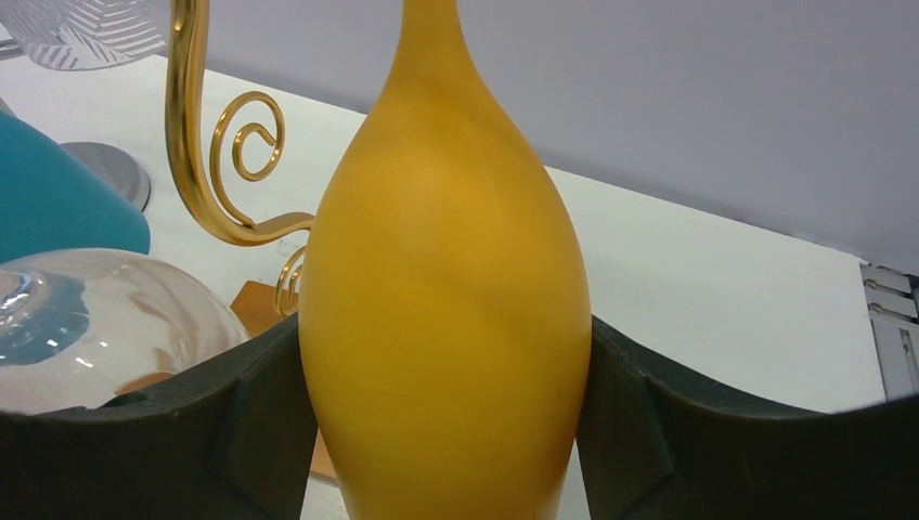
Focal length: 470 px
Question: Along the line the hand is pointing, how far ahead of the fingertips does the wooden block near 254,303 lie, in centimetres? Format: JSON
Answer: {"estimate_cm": 13.1}

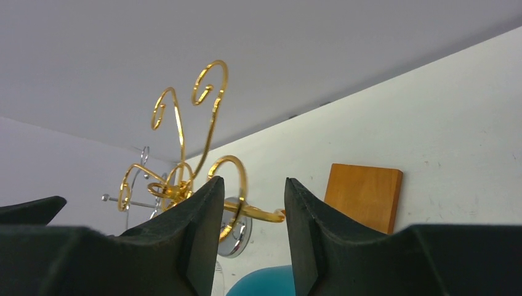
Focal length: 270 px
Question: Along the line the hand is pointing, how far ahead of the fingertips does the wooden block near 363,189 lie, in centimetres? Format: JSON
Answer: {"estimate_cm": 14.4}

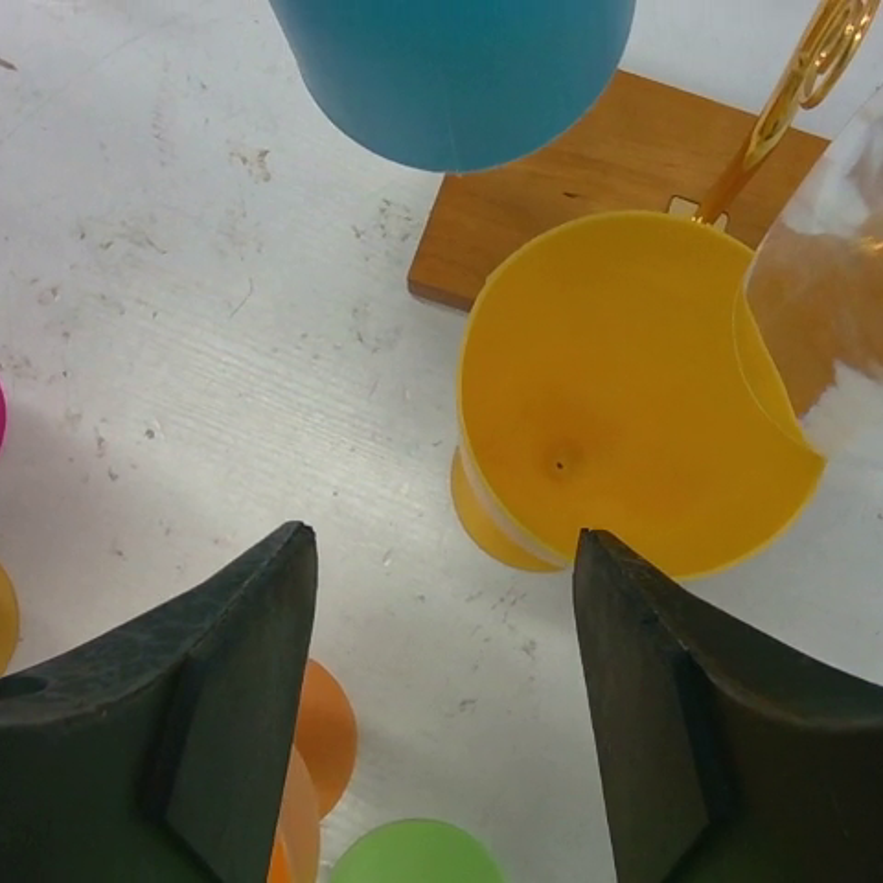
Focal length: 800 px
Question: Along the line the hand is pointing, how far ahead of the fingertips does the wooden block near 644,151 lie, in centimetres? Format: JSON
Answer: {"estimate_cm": 23.0}

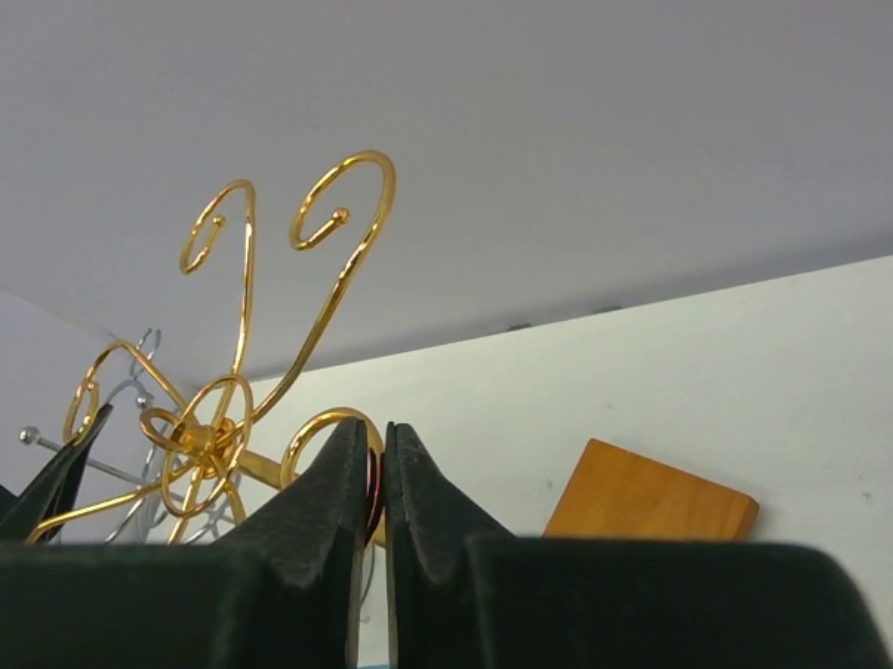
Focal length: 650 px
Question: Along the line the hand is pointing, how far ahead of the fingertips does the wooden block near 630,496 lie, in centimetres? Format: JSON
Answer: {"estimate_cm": 12.7}

